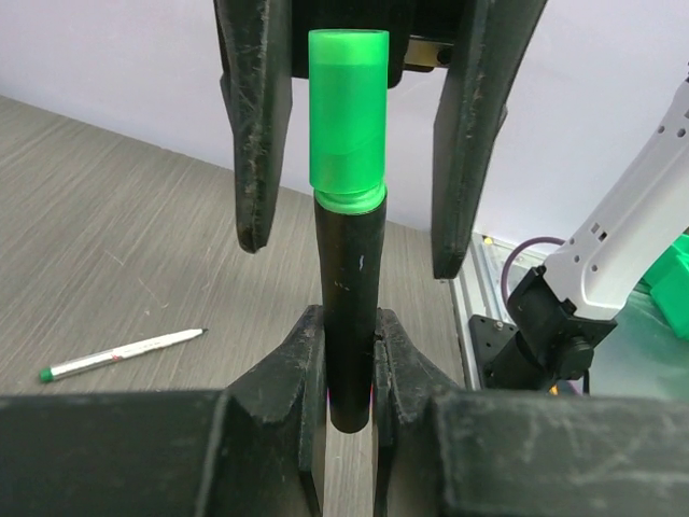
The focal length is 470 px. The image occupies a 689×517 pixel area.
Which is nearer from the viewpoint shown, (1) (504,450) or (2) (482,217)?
(1) (504,450)

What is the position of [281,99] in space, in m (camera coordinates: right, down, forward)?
(-0.015, -0.038, 0.113)

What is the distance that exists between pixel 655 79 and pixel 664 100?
1.42 inches

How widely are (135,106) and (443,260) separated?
667 millimetres

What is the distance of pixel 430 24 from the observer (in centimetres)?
15.2

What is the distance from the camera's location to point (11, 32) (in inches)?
23.96

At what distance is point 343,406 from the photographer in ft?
0.42

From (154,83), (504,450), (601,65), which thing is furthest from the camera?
(154,83)

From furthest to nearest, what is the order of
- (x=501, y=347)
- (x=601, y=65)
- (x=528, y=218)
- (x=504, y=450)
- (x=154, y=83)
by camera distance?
1. (x=528, y=218)
2. (x=154, y=83)
3. (x=601, y=65)
4. (x=501, y=347)
5. (x=504, y=450)

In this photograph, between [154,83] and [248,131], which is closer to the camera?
[248,131]

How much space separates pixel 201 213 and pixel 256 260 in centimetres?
9.8

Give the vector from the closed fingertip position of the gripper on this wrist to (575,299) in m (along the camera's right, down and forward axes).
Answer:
(0.196, 0.017, 0.242)

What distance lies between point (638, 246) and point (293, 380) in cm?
36.2

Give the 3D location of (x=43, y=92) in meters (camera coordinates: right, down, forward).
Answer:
(-0.419, -0.232, 0.652)

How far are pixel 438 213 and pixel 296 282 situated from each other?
0.43 m

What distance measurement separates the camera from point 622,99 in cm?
61.5

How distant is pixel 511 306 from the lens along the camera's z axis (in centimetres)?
45.8

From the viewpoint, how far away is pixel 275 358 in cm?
10.0

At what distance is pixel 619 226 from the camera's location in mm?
361

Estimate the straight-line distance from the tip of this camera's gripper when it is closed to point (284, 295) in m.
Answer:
0.37

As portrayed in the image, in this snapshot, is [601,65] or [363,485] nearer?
[363,485]

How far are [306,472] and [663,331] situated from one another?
2.712 ft

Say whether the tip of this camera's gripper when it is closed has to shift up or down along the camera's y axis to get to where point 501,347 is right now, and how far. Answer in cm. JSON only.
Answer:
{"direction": "down", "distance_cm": 8.6}

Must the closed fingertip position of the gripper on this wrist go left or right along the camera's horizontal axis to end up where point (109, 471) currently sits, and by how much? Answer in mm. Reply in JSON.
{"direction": "left", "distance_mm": 17}

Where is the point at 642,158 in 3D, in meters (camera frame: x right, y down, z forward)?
(0.230, -0.077, 0.351)

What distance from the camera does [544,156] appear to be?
2.210ft

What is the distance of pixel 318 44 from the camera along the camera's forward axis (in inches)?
3.34
